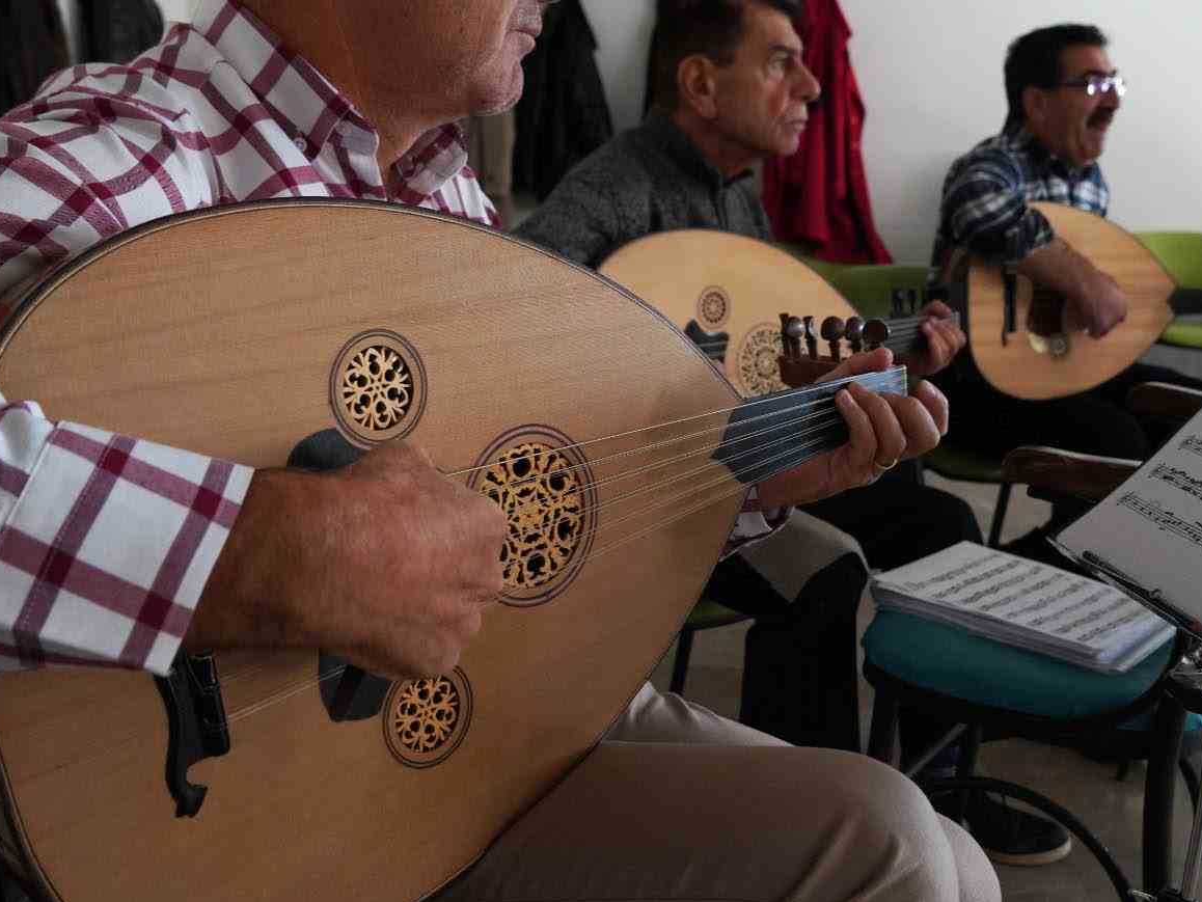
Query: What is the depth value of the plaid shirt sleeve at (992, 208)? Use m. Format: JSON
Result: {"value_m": 2.30}
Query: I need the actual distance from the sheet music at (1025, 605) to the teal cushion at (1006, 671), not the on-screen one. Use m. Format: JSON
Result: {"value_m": 0.12}
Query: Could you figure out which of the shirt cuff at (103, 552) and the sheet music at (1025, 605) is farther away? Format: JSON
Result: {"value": "sheet music"}
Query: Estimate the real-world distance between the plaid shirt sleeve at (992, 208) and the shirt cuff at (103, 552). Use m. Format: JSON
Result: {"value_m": 1.84}
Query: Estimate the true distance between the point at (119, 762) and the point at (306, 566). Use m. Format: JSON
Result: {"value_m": 0.15}
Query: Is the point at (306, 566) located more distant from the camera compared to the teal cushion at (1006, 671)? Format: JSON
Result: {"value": false}
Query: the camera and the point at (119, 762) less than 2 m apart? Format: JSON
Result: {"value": true}
